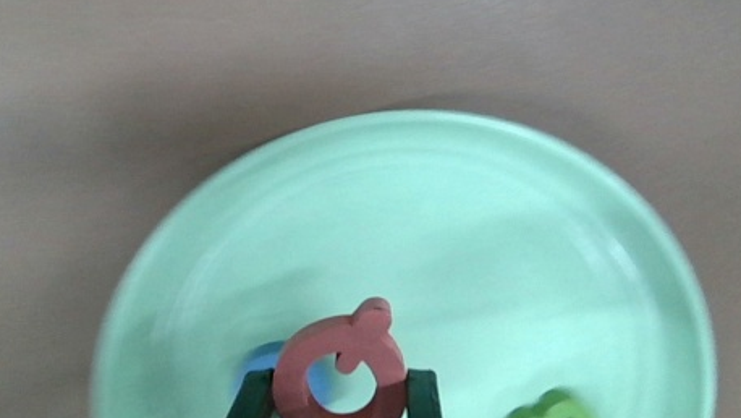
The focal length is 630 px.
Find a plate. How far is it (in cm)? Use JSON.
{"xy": [533, 279], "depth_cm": 21.5}
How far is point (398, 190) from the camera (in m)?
0.207
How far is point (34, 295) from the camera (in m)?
0.213
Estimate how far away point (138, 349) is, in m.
0.200
